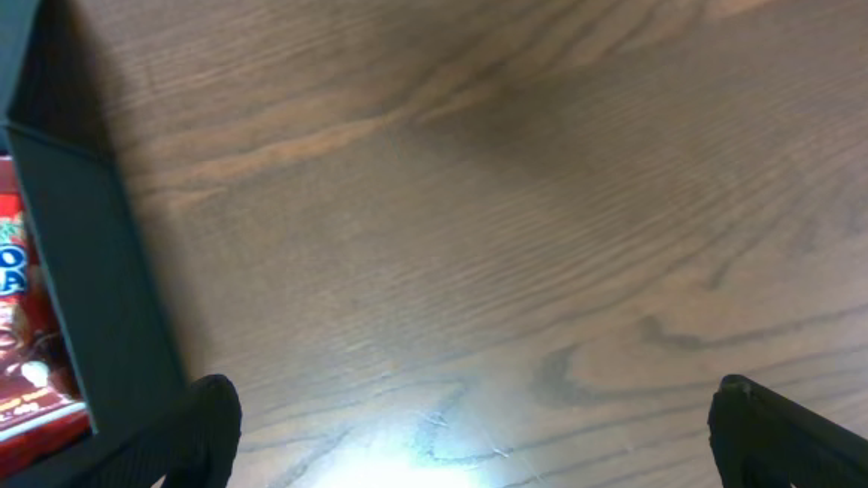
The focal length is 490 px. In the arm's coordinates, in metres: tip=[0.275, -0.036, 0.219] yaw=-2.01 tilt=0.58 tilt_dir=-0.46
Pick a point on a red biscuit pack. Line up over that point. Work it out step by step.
Red biscuit pack: at (45, 420)
Going straight down, the gripper lands at: (469, 341)
Offset right in the image ≈ -0.216 m
Offset up in the image ≈ -0.035 m
Image right, in the arm's axes = (cos(yaw), sin(yaw)) = (cos(-2.01), sin(-2.01)) = (-0.425, -0.905)
Image up, in the arm's axes = (-sin(yaw), cos(yaw)) = (0.905, -0.425)
Move = offset right * image right + offset up * image up = -0.216 * (-0.425, -0.905) + (-0.035) * (0.905, -0.425) = (0.060, 0.210) m
Goal = tip + move = (0.275, -0.036) + (0.060, 0.210) = (0.335, 0.174) m
Distance to move = sqrt(0.060^2 + 0.210^2) = 0.218 m
Already lined up (within 0.02 m)? 0.218 >= 0.02, so no
